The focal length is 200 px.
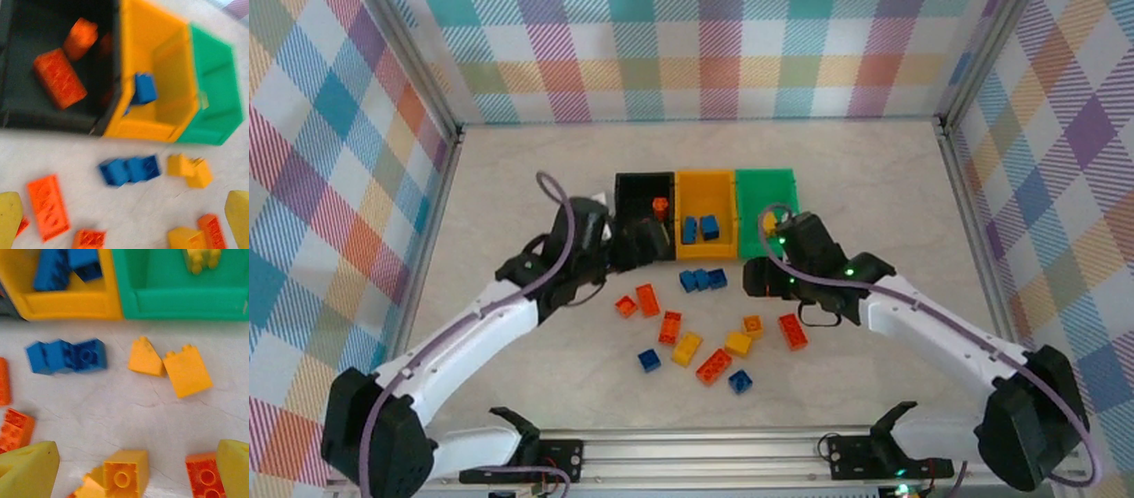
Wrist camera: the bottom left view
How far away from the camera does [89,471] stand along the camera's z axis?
0.227m

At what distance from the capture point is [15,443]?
0.785 ft

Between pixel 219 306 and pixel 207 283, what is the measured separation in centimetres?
5.3

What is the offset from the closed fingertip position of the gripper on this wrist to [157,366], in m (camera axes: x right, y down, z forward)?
(0.024, -0.042, 0.091)

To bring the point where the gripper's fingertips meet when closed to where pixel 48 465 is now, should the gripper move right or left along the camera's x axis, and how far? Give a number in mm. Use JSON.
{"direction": "left", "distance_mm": 37}

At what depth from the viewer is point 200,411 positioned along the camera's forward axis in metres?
0.196

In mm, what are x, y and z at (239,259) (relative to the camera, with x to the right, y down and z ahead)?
(115, -113, 196)

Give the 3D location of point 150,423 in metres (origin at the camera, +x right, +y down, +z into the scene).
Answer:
(0.027, 0.052, 0.211)

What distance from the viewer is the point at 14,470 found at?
0.217 ft

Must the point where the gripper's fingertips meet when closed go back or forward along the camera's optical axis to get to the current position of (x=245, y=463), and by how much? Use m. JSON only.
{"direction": "back", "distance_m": 0.024}

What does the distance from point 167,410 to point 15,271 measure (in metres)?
0.209

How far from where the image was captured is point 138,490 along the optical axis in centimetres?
16.8

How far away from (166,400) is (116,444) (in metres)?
0.072

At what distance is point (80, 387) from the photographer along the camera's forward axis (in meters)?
0.242

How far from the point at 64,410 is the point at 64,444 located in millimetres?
39

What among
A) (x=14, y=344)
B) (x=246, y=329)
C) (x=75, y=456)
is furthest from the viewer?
(x=14, y=344)

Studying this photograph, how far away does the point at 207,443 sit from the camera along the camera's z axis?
0.191m

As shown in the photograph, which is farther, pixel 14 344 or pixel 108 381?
pixel 14 344

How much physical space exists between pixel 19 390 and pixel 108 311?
164 millimetres

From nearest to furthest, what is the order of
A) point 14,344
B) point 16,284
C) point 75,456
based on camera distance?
point 16,284
point 75,456
point 14,344

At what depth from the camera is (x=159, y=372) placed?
182 mm

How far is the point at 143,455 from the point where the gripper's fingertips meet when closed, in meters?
0.109

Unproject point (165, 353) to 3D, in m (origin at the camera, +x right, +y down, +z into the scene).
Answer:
(0.043, -0.021, 0.214)

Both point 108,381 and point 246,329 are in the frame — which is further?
point 108,381

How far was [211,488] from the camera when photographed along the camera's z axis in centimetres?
16.8

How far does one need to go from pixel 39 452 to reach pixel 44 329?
0.219m

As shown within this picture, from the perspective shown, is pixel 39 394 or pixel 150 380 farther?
pixel 39 394
